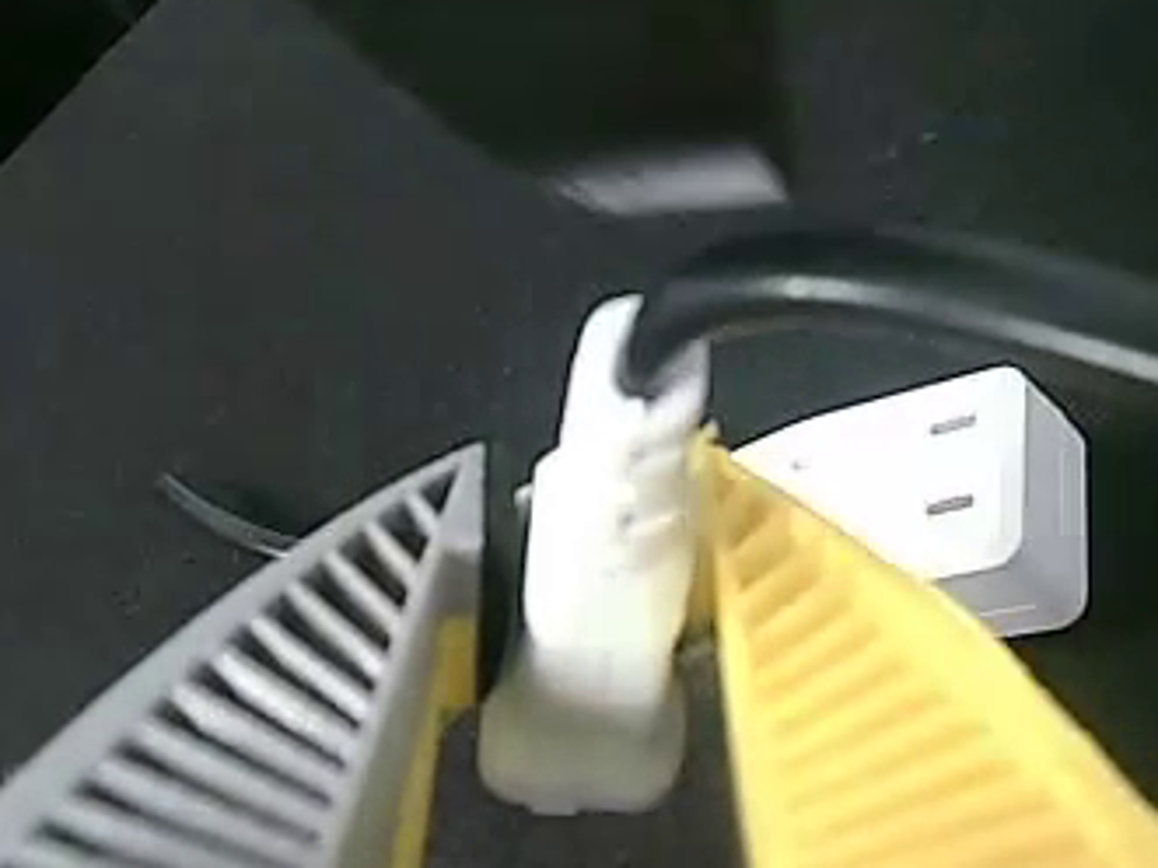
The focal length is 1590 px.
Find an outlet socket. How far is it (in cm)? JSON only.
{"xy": [946, 495], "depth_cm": 20.0}
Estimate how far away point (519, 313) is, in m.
0.293
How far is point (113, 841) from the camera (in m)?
0.084
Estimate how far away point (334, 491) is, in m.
0.288
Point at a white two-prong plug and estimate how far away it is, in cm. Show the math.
Position in the image: (606, 624)
Opposite edges: (522, 550), (693, 561)
Apparent size = sqrt((693 - 522)^2 + (561 - 550)^2) = 171 px
Physical size ≈ 1.2 cm
Depth = focal length * physical size / apparent size = 1590 * 1.2 / 171 = 11.2 cm
